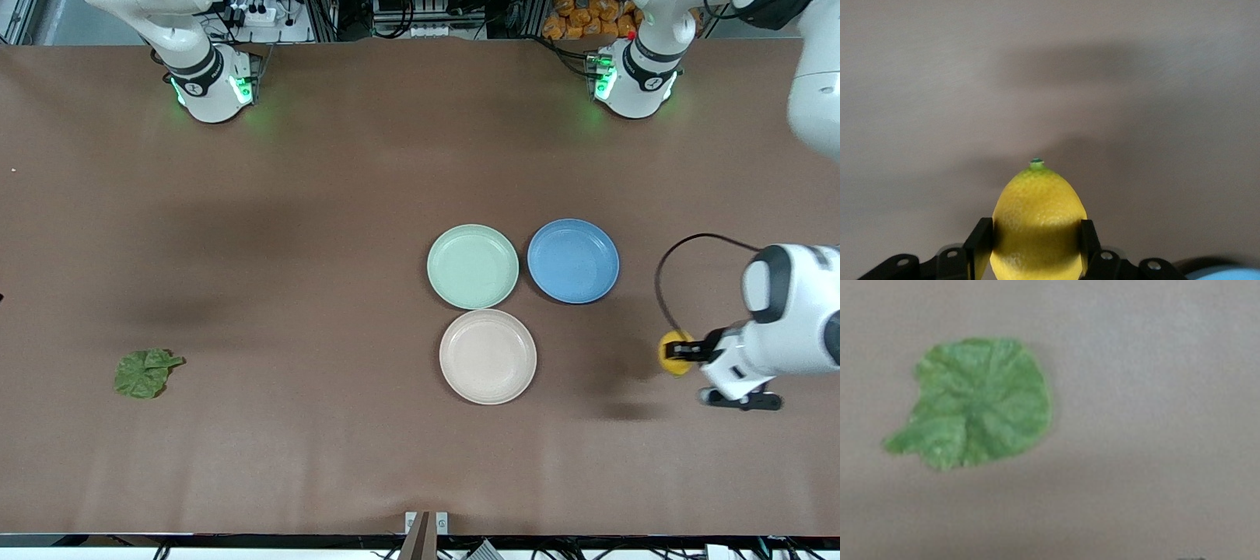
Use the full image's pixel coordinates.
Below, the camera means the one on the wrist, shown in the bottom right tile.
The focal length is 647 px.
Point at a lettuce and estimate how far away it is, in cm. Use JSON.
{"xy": [974, 404], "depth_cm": 53.6}
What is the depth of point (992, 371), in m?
0.539
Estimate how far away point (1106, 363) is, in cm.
53.6
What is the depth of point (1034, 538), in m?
0.524
